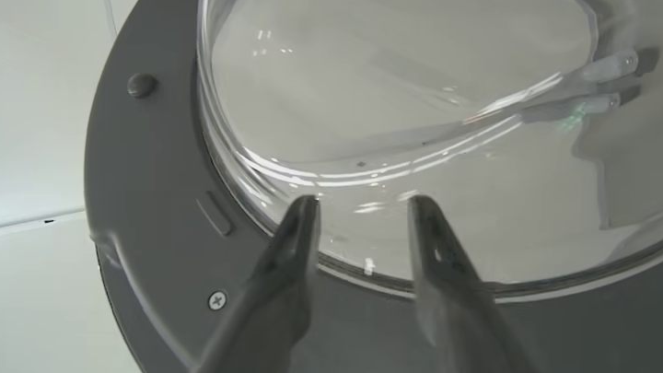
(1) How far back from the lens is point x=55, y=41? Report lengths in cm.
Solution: 58.4 cm
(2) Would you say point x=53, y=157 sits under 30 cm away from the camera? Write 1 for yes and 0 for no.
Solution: 0
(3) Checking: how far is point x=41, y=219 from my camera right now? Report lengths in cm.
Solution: 59.8 cm
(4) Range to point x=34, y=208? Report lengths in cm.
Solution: 59.7 cm
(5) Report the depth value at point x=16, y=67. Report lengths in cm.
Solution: 57.6 cm
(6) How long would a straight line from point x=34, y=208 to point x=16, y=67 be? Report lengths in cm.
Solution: 18.1 cm
